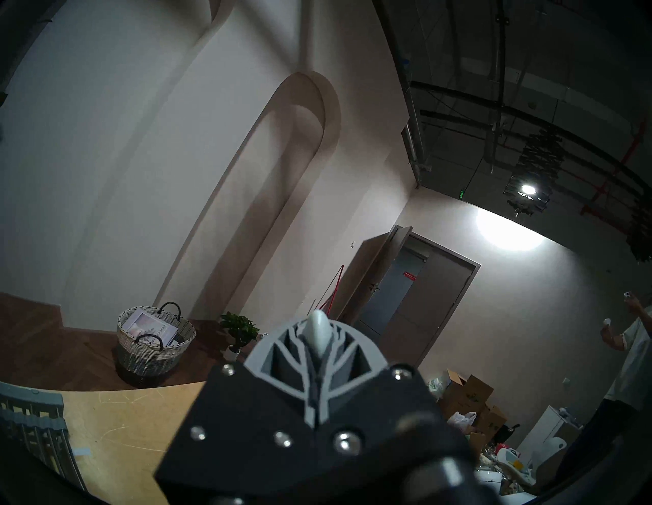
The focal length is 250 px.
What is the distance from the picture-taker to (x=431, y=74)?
12.842 feet

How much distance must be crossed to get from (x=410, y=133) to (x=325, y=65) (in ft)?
6.50

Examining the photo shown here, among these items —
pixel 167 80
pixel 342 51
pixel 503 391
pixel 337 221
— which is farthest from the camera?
pixel 503 391

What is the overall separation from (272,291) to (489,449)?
3370 mm

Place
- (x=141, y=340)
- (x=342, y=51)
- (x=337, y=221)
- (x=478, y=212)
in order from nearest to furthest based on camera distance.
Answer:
1. (x=141, y=340)
2. (x=342, y=51)
3. (x=337, y=221)
4. (x=478, y=212)

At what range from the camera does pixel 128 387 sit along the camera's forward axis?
3.529 ft

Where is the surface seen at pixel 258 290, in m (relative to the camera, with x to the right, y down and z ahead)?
(-0.549, 0.356, 2.186)

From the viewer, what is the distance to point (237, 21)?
108.8cm

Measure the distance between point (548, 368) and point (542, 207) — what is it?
3.02 metres

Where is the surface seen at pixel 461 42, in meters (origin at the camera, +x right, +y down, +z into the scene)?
(2.182, -3.194, 3.128)

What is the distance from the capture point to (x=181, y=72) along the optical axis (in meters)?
1.07

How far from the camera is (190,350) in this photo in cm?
165.0

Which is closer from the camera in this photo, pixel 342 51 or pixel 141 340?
pixel 141 340

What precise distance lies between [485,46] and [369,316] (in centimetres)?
499.5

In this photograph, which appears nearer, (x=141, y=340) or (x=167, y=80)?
(x=141, y=340)

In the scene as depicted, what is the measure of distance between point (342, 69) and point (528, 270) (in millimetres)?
3782

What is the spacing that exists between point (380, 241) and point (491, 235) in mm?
1793

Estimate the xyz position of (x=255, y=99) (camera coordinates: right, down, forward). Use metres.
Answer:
(-0.385, -0.906, 1.402)

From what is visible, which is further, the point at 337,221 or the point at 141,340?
the point at 337,221

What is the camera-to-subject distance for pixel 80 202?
3.588 feet

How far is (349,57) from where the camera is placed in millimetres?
1749

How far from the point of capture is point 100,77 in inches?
35.36

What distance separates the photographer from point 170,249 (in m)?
1.45
